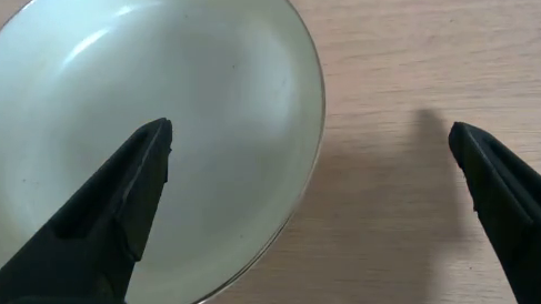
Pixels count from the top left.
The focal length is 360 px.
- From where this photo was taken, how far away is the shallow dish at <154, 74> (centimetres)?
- ~19.0 cm
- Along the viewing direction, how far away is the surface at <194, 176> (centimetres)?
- ~17.4 cm
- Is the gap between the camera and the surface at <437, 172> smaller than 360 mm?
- yes
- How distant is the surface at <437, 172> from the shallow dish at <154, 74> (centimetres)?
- ~14.6 cm
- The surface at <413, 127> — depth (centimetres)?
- ~16.5 cm
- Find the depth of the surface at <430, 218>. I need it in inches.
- ~6.0 in
